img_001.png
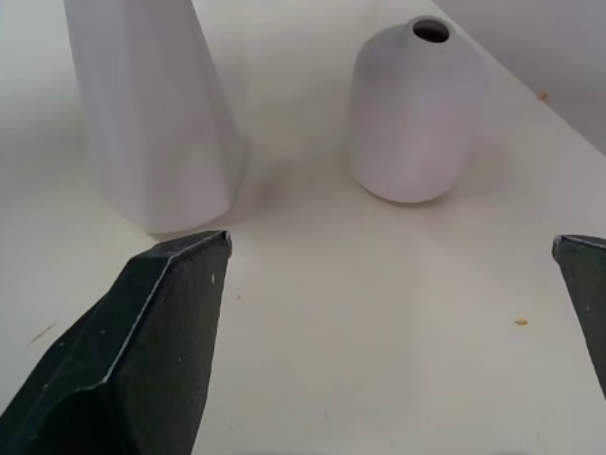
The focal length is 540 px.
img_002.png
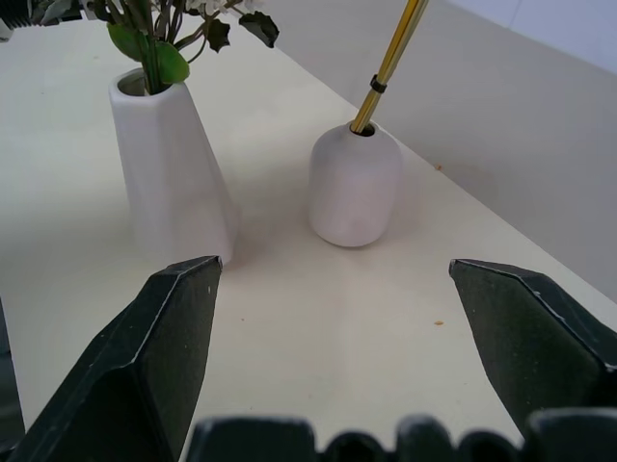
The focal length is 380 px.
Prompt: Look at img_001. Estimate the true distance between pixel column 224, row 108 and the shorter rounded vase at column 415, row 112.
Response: 94 mm

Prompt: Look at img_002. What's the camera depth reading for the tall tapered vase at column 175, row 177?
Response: 233 mm

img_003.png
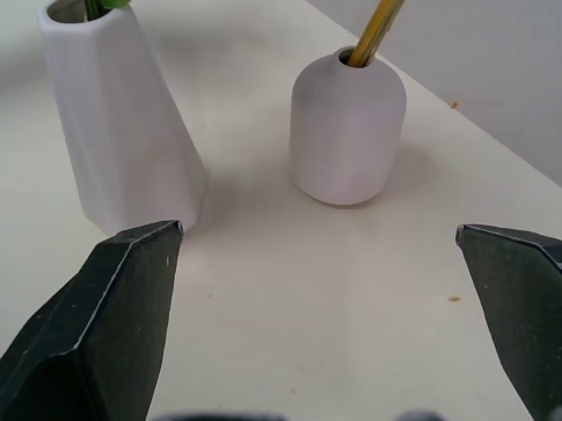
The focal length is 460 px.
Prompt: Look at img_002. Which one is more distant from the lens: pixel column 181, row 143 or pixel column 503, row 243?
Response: pixel column 503, row 243

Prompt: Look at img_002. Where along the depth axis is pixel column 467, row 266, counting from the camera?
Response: 94 mm

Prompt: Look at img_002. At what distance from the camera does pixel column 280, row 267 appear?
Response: 304 mm

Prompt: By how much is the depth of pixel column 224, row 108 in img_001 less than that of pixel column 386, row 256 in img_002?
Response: 52 mm

